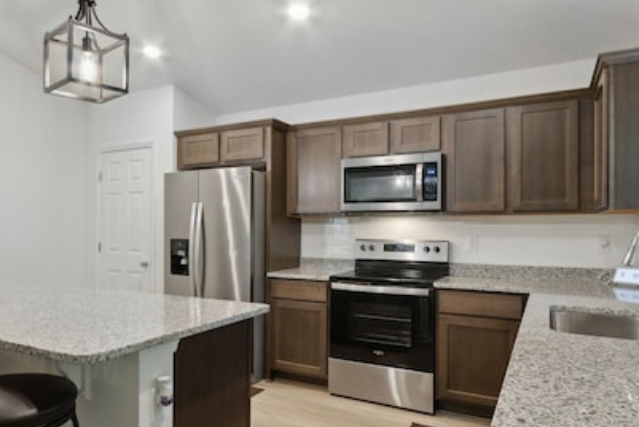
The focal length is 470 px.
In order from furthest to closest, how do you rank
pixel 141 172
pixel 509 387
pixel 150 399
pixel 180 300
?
1. pixel 141 172
2. pixel 180 300
3. pixel 150 399
4. pixel 509 387

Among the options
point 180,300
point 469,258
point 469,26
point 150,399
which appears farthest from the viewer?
point 469,258

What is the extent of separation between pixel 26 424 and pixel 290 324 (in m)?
2.69

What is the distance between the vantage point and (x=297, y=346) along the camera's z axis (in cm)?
380

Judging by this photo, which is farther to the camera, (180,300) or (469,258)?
(469,258)

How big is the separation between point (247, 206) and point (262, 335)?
110cm

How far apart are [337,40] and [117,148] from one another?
2599 mm

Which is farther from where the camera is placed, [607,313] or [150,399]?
[607,313]

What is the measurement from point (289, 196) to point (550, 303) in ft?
7.48

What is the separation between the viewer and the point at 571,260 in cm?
363

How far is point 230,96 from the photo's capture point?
4.47 metres

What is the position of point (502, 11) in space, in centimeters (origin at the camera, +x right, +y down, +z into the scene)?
(112, -126, 315)

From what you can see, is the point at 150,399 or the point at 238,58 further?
the point at 238,58

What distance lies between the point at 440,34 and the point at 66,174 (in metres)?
3.77

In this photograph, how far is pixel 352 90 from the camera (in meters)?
4.19

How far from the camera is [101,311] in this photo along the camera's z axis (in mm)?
1848

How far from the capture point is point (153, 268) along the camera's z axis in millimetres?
4515

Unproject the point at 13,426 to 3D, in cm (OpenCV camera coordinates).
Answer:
(-86, 60, 120)

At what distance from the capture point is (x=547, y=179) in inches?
136

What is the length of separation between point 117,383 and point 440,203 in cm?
271

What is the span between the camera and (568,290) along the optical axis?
10.2 ft

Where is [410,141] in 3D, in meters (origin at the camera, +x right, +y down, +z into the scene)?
(0.68, -0.56, 3.79)

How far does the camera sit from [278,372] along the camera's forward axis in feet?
12.8
